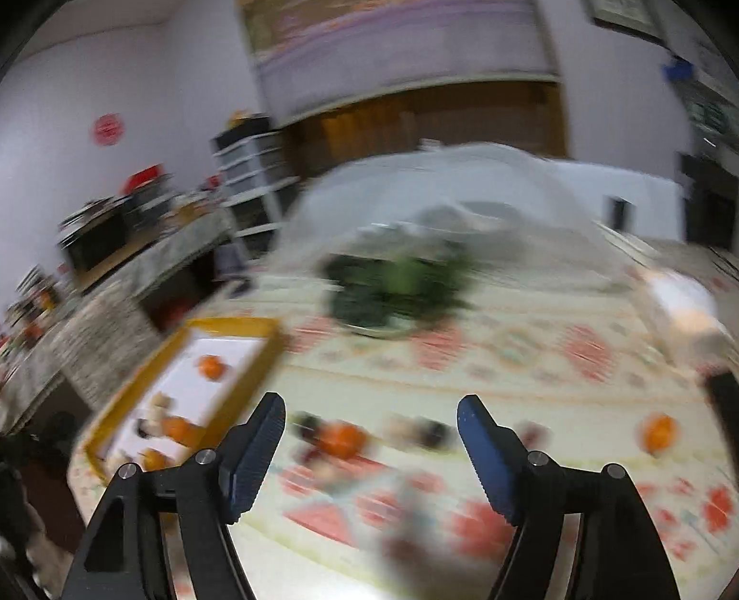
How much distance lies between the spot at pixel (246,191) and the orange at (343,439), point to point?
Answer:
It comes to 1.598 m.
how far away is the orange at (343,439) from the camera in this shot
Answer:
About 0.229 m from the camera.
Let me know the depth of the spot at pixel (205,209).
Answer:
It's 1.506 m away.
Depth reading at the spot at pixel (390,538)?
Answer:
Roughly 0.166 m.
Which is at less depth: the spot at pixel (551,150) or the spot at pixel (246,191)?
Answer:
The spot at pixel (551,150), it seems.
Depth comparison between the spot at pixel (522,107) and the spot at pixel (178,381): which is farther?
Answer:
The spot at pixel (522,107) lies farther out.
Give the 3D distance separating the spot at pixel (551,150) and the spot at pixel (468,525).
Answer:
~1.536 m
